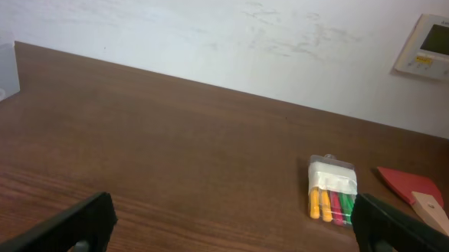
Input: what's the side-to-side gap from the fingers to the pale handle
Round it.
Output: Right: 29 cm.
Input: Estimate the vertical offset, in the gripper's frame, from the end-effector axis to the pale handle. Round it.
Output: Down: 21 cm.
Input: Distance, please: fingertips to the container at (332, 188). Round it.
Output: About 28 cm.
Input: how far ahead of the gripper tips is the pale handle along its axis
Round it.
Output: About 20 cm.
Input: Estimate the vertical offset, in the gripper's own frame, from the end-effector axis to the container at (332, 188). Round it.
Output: Down: 16 cm.
